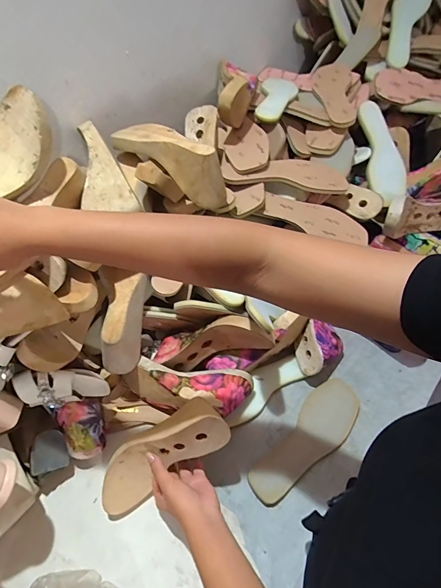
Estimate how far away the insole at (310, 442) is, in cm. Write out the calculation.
Edge pixels: (350, 387), (261, 502)
True span ≈ 24.3 cm
Apparent span = √((350 - 261)² + (502 - 387)²) = 145 px
Focal length ≈ 340 px
Distance from the camera = focal length · true span / apparent span = 340 · 24.3 / 145 = 57.0 cm
